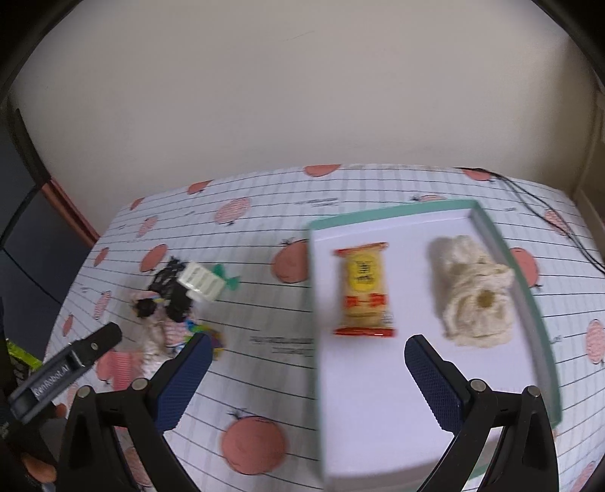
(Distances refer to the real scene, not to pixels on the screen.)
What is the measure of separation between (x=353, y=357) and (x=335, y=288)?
0.076 metres

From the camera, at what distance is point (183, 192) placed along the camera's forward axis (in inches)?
19.00

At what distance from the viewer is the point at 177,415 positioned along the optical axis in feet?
0.210

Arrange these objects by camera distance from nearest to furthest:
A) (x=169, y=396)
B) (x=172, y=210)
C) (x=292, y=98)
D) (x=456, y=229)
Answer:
(x=169, y=396), (x=456, y=229), (x=292, y=98), (x=172, y=210)

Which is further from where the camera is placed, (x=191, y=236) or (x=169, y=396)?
(x=191, y=236)

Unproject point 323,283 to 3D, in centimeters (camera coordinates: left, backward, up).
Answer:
(-1.8, -24.8, -1.8)

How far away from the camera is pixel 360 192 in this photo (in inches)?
13.02

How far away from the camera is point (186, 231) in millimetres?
380

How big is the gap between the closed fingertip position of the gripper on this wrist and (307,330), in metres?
0.100

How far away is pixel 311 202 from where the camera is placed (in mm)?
341

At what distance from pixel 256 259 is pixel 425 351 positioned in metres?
0.247

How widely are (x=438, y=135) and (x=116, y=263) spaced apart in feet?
2.361

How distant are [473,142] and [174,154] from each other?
27.48 inches

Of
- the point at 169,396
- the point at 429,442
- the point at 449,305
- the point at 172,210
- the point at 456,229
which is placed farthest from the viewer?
the point at 172,210

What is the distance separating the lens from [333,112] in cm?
35.5

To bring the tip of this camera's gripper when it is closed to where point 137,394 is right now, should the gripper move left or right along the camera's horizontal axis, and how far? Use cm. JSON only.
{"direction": "left", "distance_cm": 5.8}

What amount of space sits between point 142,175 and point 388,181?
71.4 cm

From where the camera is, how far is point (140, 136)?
1.498ft

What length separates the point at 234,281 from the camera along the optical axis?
0.282m

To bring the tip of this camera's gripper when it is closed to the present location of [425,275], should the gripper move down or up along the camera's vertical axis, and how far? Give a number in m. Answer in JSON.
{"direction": "up", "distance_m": 0.028}

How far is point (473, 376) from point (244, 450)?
22.2 centimetres

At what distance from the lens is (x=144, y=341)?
22.7 centimetres

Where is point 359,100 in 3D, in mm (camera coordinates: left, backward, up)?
(-94, -326, 292)

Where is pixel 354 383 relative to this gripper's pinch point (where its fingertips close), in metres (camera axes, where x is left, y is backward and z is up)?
(-0.041, -0.053, -0.065)

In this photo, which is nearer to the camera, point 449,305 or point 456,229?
point 449,305

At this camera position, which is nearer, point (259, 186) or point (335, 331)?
point (335, 331)

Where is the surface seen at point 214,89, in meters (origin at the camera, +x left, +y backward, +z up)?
(0.188, -0.344, 0.363)
